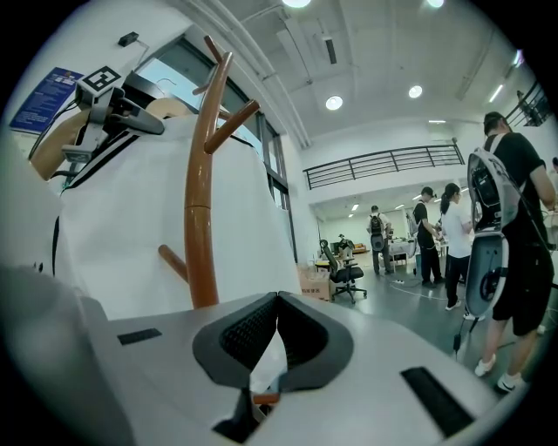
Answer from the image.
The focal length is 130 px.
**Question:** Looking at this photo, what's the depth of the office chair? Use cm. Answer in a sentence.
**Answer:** The range from the camera to the office chair is 216 cm.

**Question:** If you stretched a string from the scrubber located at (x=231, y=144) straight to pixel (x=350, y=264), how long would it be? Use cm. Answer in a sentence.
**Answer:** I can't answer that: there isn't a scrubber in the photo.

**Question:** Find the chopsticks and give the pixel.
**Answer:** I'd need a view that shows the chopsticks, and this one doesn't.

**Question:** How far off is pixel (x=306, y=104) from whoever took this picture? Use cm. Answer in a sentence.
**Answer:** Seen from the camera, pixel (x=306, y=104) lies at a depth of 319 cm.

